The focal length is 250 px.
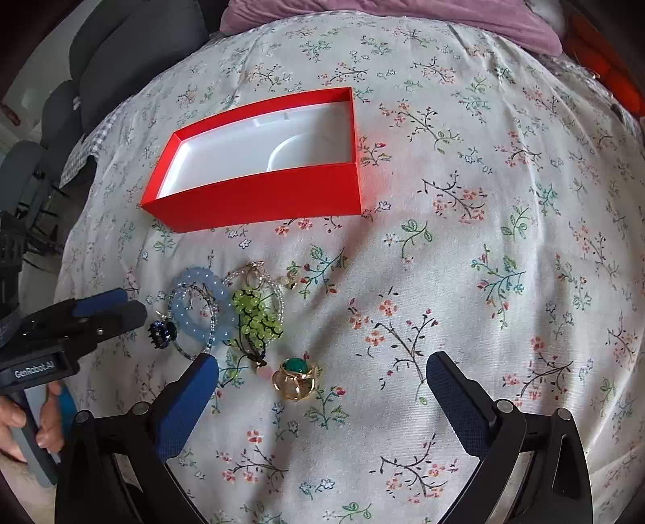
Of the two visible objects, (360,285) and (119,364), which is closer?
(360,285)

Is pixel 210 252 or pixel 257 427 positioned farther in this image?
pixel 210 252

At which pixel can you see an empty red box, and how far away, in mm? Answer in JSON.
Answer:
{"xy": [262, 198], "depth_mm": 159}

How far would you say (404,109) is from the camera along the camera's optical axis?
0.190 meters

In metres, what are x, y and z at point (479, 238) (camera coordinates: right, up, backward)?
(0.109, 0.032, -0.147)

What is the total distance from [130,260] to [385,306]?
0.260m

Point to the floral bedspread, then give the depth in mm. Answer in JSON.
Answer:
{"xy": [483, 241], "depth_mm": 146}

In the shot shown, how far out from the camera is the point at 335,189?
0.491 feet

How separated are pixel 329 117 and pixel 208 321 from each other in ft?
0.606

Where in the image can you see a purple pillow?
(430, 9)

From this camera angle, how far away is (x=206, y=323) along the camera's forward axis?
0.178 meters

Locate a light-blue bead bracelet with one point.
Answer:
(201, 306)

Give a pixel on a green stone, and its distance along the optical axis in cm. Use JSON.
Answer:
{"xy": [296, 377], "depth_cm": 14.6}

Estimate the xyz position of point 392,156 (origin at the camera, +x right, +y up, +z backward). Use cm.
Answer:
(5.7, 10.6, -18.3)

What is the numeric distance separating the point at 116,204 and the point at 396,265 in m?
0.381

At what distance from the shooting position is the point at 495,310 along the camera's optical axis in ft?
0.441

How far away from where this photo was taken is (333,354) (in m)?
0.152

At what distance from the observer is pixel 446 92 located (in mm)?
186

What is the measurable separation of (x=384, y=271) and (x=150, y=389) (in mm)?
220

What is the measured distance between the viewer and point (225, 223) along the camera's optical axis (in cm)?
19.4

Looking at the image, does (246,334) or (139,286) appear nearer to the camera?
(246,334)

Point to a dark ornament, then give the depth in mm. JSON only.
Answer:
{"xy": [162, 332], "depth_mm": 174}

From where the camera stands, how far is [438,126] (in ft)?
0.591
